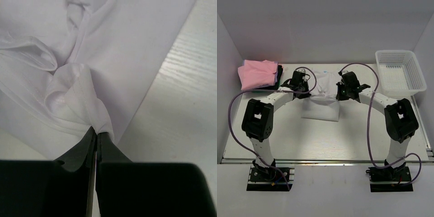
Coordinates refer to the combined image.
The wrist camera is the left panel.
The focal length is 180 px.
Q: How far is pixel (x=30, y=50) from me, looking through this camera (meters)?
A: approx. 0.182 meters
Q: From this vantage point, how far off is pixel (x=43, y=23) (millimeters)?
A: approx. 230 millimeters
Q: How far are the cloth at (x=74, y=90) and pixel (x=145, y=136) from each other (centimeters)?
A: approx. 11.1 centimeters
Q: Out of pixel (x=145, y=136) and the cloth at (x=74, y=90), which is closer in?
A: the cloth at (x=74, y=90)
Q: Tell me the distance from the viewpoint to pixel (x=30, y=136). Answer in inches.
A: approx. 10.1 inches
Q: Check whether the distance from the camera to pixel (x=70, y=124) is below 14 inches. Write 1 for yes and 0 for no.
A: 1
